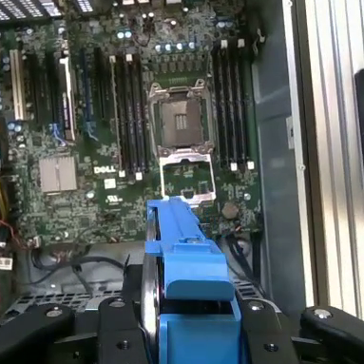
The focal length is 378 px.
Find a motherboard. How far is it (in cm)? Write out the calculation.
Location: (127, 132)
Opposite edges: (5, 125), (253, 107)
Span in pixels = sqrt((253 - 5)^2 + (125 - 107)^2) = 249 px
Actual span ≈ 30.9 cm
Depth = focal length * actual span / span in pixels = 378 * 30.9 / 249 = 46.9 cm
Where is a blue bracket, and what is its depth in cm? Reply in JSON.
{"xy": [189, 295], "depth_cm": 10.4}
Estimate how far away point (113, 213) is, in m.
0.475
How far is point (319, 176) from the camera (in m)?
0.322
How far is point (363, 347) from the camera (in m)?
0.096
